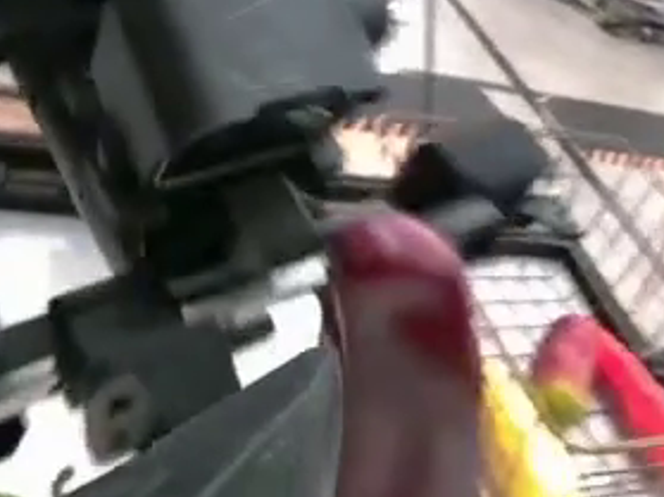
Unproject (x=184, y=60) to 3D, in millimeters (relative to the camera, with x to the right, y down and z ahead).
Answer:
(-28, -37, 160)

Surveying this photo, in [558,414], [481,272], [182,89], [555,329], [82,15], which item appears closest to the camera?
[182,89]

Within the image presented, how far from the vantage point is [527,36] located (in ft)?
11.813

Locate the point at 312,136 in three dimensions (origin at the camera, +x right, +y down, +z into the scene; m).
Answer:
(-0.004, -0.027, 0.190)

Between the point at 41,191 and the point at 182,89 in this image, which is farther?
the point at 41,191

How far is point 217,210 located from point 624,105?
3347mm

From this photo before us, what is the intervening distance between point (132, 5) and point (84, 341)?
0.234 feet

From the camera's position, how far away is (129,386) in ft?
0.579

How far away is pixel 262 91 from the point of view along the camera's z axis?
6.33 inches

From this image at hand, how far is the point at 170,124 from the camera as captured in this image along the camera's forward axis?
163 mm

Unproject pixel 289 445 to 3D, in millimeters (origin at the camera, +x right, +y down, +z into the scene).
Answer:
(-4, 21, 85)

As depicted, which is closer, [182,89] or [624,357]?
[182,89]

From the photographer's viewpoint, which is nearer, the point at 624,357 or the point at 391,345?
the point at 391,345

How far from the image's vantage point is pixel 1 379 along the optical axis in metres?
0.179

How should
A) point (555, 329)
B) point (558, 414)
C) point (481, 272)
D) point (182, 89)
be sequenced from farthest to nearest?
point (481, 272) → point (555, 329) → point (558, 414) → point (182, 89)

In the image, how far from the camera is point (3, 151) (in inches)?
22.15

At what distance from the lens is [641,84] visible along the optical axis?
3487mm

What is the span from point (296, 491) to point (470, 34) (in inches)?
134.58

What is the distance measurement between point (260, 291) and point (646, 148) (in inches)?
119.18

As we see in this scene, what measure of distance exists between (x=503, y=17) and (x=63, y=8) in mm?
3809

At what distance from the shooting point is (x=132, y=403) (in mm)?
180

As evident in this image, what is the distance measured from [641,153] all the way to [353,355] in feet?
9.613

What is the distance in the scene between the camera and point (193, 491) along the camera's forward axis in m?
0.069
